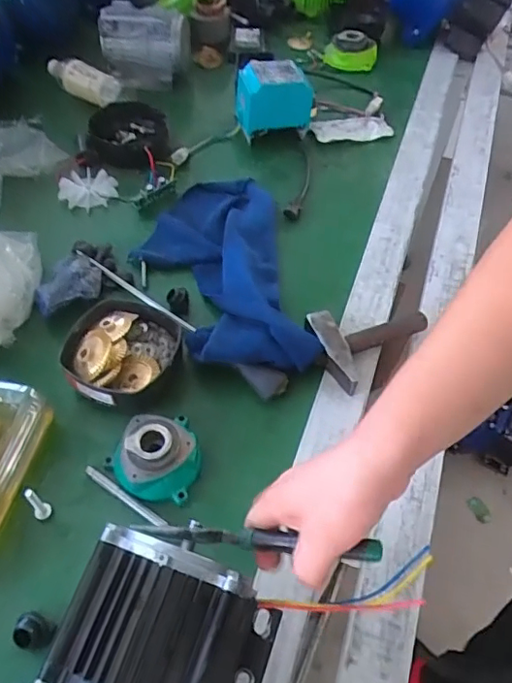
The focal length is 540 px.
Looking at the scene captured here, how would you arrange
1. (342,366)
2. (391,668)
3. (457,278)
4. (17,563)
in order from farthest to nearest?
(457,278)
(342,366)
(17,563)
(391,668)

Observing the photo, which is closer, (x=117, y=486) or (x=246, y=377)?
(x=117, y=486)

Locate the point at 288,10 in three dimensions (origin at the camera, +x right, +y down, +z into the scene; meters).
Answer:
(0.081, -0.827, 1.352)

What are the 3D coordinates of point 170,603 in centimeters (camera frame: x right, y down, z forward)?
(-5.8, 17.8, 36.7)

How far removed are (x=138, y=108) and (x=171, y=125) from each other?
76mm

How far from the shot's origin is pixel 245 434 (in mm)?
656

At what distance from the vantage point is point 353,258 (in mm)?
961

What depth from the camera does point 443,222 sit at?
91.1cm

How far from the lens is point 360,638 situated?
53.1 cm

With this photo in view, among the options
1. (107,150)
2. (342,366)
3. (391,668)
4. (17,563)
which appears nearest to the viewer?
(391,668)

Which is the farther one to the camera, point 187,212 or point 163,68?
point 163,68

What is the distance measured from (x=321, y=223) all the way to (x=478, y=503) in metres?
0.88

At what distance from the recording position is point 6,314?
27.73 inches

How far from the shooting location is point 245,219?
86.2 centimetres

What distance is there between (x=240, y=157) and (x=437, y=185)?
93.6 centimetres

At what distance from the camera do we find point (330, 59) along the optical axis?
128.7cm

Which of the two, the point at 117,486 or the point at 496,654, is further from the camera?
the point at 496,654

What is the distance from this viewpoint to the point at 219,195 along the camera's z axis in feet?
2.96

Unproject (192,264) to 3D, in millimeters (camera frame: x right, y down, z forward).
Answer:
(-97, -117, 824)

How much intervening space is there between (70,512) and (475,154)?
3.108ft

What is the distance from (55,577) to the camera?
55.7 centimetres

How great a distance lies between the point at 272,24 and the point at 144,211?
2.504ft

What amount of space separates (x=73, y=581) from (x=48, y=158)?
749 mm
